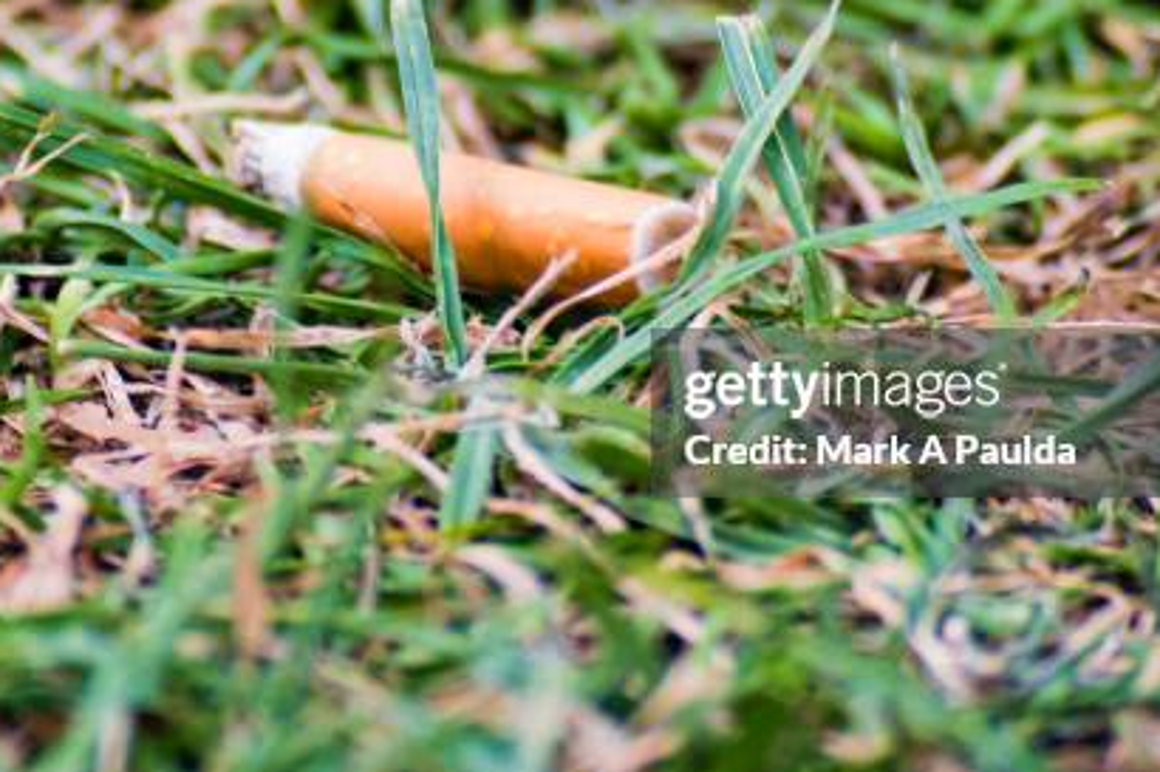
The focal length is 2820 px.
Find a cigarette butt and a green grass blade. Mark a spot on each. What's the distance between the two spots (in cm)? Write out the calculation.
Cigarette butt: at (473, 207), depth ~ 17.9 cm
Green grass blade: at (428, 162), depth ~ 17.5 cm
Offset across the image ~ 0.4 cm
Depth offset = 17.9 - 17.5 = 0.4 cm
Distance = sqrt(offset across the image**2 + depth offset**2) = sqrt(0.4**2 + 0.4**2) = 0.6 cm
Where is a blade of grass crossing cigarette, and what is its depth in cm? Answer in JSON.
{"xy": [762, 264], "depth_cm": 17.2}
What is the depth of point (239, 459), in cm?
16.7
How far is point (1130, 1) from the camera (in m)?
0.23
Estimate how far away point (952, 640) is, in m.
0.16
